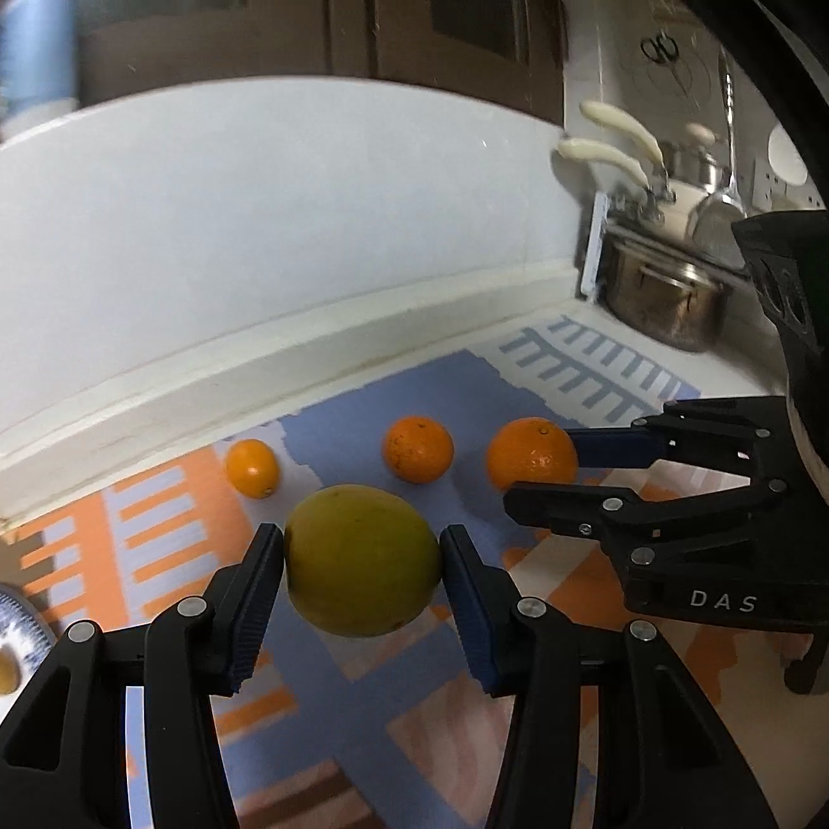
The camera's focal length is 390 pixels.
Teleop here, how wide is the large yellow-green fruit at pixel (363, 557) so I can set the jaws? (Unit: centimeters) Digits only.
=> 4.4
